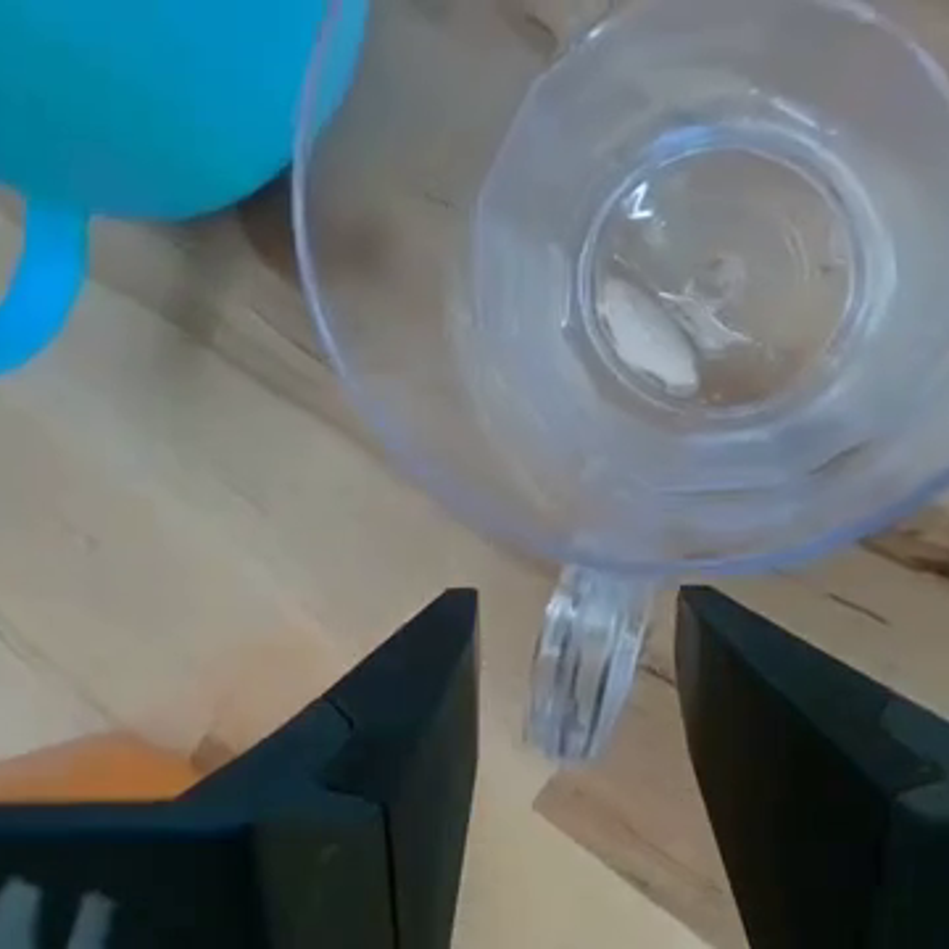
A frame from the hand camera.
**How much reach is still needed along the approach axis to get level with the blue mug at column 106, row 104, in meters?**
About 0.032 meters.

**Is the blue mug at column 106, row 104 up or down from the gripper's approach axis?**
Up.

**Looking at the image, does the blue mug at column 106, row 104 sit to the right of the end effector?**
No.

